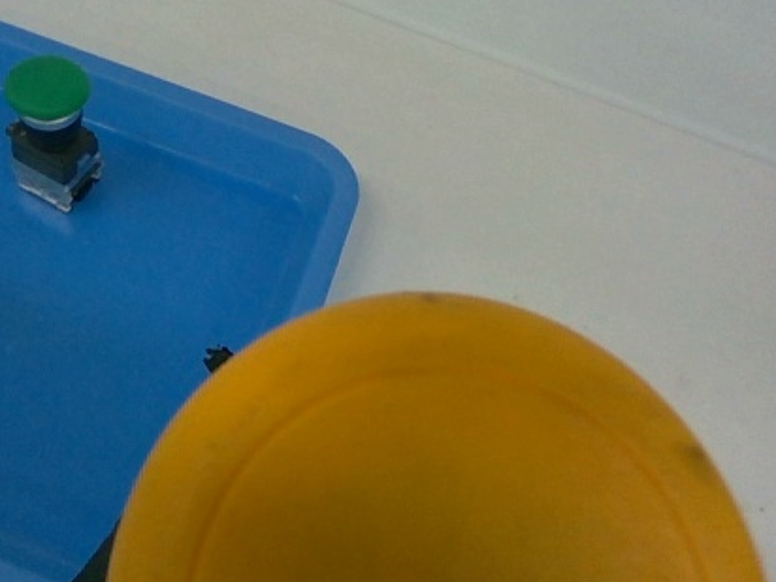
Rebuilding this photo as paper cutout layers, should the green button at (46, 89) be placed behind the yellow cap at (419, 481)?
=> yes
Would the claim 'the green button at (46, 89) sits to the left of the yellow cap at (419, 481) from the camera's view' be a mistake?
=> no
Drawing a vertical divider line midway between the green button at (46, 89) and the yellow cap at (419, 481), which side of it is the green button at (46, 89) on, left or right?
=> left
